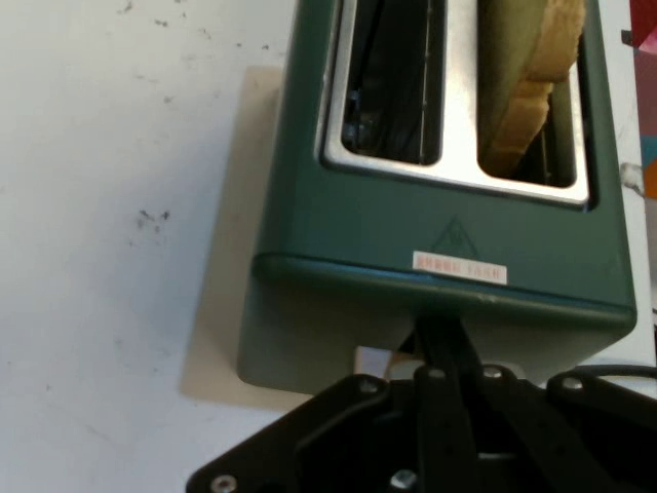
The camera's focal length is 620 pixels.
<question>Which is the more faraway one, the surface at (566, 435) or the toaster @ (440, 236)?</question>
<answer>The toaster @ (440, 236)</answer>
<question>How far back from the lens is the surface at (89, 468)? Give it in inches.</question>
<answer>11.9 in</answer>
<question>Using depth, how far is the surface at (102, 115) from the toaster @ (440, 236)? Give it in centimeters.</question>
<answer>27.3 cm</answer>
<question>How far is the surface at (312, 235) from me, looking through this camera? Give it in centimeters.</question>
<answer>19.2 cm</answer>
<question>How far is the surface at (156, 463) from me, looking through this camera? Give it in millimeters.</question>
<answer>308 mm</answer>
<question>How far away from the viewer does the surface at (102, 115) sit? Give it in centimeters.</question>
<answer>38.9 cm</answer>
